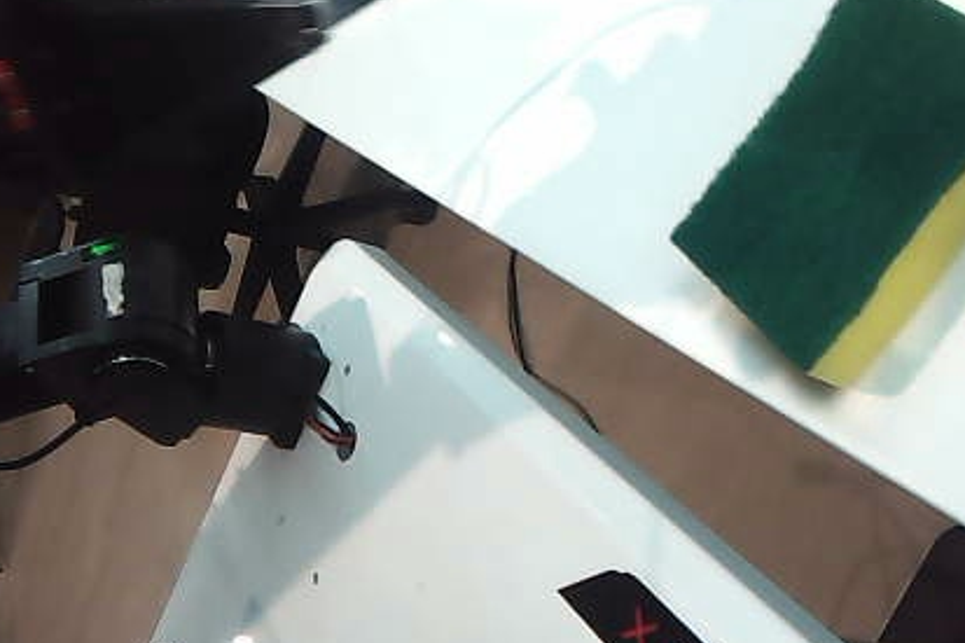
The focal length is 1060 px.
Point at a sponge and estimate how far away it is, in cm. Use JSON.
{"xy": [912, 118], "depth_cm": 29.3}
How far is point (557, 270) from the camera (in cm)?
43.8
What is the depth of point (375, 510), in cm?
50.7
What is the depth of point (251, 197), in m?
2.23
